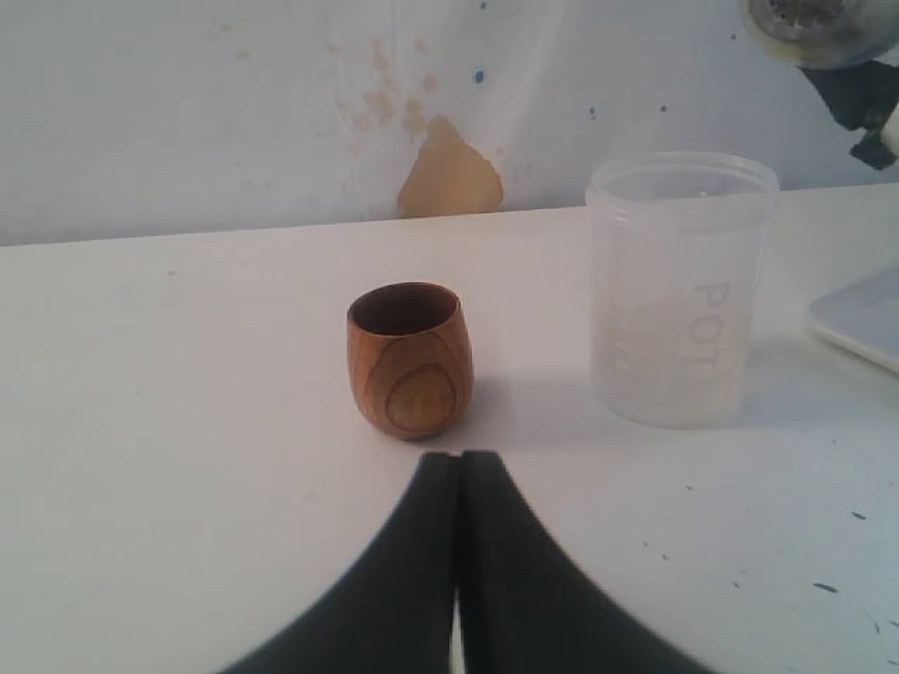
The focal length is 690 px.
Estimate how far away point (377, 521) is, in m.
0.356
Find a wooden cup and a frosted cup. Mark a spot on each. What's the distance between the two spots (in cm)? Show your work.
Wooden cup: pixel (408, 336), depth ≈ 36.9 cm
Frosted cup: pixel (679, 216), depth ≈ 34.9 cm
Offset across the image ≈ 15.0 cm
Depth offset = 36.9 - 34.9 = 2.0 cm
Total distance = sqrt(offset across the image^2 + depth offset^2) = sqrt(15.0^2 + 2.0^2) = 15.1 cm
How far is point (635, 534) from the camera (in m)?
0.337
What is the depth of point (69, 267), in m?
0.663
